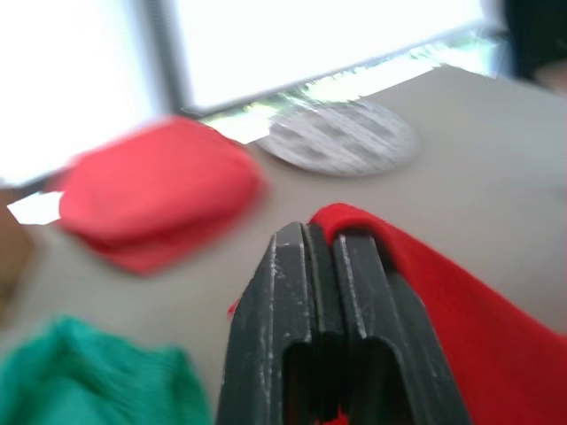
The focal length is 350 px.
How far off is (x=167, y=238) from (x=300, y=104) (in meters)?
0.334

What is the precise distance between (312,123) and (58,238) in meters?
0.363

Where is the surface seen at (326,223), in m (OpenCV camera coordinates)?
(0.010, 0.003, 0.081)

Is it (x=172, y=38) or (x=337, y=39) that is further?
(x=337, y=39)

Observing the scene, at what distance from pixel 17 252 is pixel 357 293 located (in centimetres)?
35.1

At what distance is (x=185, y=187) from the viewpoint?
38.4 cm

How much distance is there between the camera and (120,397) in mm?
221

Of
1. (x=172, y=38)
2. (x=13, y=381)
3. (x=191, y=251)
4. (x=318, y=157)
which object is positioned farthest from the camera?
(x=172, y=38)

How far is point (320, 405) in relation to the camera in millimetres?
62

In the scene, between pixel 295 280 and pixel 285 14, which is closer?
pixel 295 280

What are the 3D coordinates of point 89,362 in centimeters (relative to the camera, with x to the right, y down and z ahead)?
(-13.4, 10.5, 23.6)

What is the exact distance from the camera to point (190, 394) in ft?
0.749

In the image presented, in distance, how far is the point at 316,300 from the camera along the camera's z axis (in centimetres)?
6.2

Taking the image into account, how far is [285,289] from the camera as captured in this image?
0.206 ft

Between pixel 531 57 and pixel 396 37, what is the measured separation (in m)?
0.331

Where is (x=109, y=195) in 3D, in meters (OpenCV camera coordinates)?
(-0.196, -0.017, 0.390)

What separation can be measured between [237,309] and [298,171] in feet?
1.302

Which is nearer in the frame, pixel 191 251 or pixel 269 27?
pixel 191 251

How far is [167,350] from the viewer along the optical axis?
245mm

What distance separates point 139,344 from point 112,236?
4.92 inches

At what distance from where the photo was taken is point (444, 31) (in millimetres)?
1008

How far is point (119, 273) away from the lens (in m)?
0.341

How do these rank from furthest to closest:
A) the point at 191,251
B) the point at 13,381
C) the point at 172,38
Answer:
the point at 172,38 → the point at 191,251 → the point at 13,381
